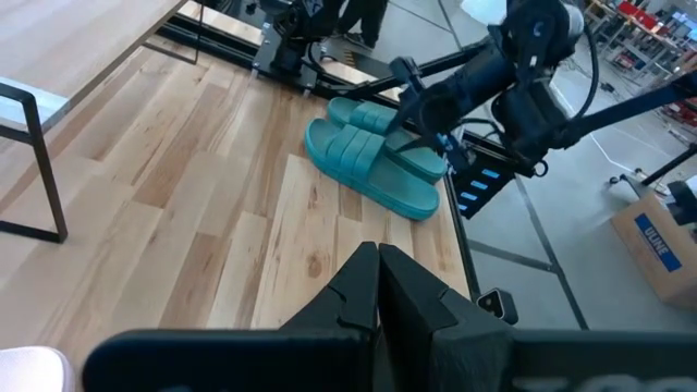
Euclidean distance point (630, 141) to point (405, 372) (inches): 214.3
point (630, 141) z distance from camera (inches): 167.8
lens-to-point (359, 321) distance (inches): 2.4
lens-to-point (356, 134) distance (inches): 23.6
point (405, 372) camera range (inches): 2.9
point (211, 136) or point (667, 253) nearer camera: point (211, 136)
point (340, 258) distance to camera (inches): 19.2
